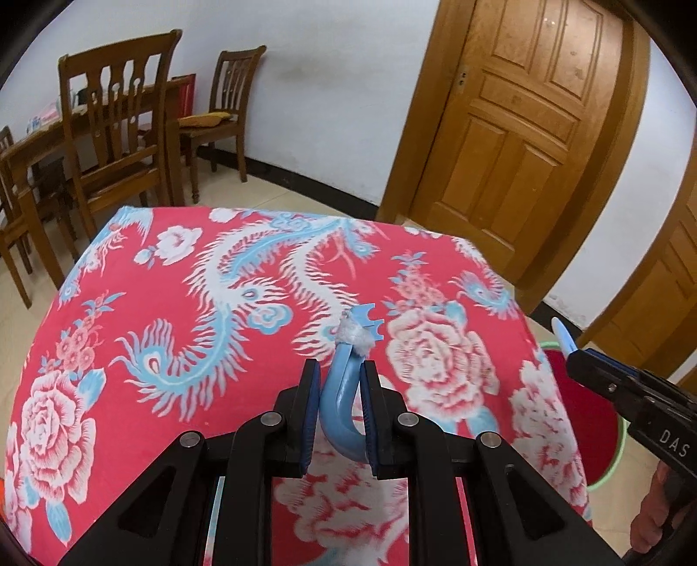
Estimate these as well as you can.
Range to the counter seen at (x=183, y=348)? Answer: ~18.3 cm
Depth-wise, which is further back, the surface at (x=502, y=133) or the surface at (x=188, y=194)? Answer: the surface at (x=188, y=194)
Am I right that the red floral tablecloth seen at (x=174, y=314) is closer to the camera than the surface at (x=511, y=256), or not? Answer: yep
